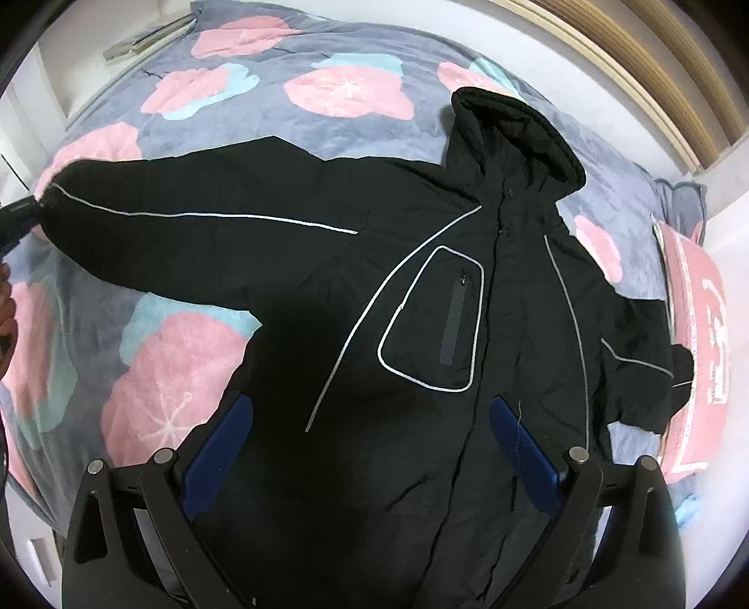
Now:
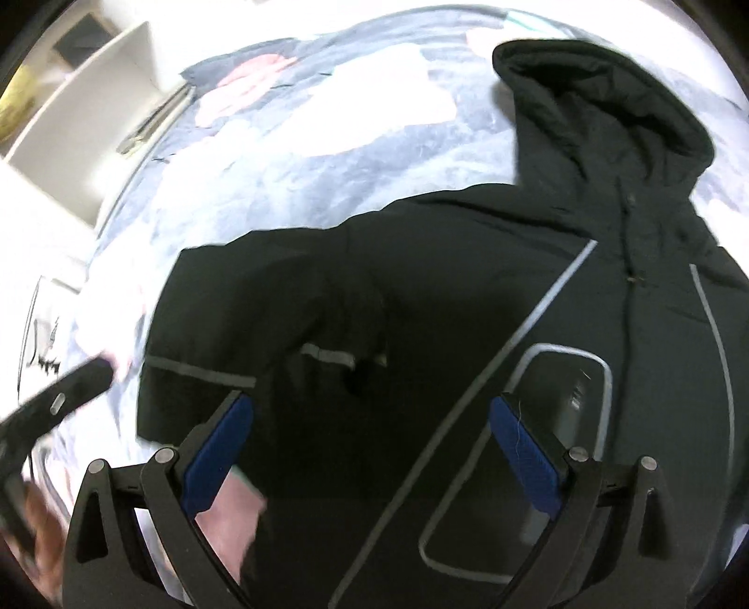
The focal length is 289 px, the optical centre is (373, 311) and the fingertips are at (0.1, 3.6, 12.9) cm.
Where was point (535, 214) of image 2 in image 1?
[450, 184]
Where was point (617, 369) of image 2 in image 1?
[488, 272]
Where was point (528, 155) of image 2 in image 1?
[453, 153]
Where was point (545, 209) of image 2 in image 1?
[456, 183]
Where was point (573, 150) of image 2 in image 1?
[482, 158]
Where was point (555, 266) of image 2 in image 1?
[453, 212]
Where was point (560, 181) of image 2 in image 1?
[468, 172]
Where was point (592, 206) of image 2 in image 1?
[484, 189]
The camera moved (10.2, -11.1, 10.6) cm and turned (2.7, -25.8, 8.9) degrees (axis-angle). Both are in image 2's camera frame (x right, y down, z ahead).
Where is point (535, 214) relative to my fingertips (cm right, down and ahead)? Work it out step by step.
In image 1: (450, 184)
Lens distortion: too large to triangulate
Depth: about 18.6 cm
Right of the camera: about 12.3 cm
Down from the camera: about -7.4 cm
Offset = (right, down, depth) - fingertips = (12.3, -7.4, 18.6) - (0.1, 3.6, 12.9) = (12.2, -11.0, 5.7) cm
Would closing now pinch that exact spot? no
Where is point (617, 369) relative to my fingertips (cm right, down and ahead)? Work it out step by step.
In image 1: (488, 272)
Lens distortion: too large to triangulate
Depth: about 14.7 cm
Right of the camera: about 17.3 cm
Down from the camera: about 4.1 cm
Offset = (right, down, depth) - fingertips = (17.3, 4.1, 14.7) - (0.1, 3.6, 12.9) = (17.2, 0.5, 1.8) cm
Would closing now pinch that exact spot? no
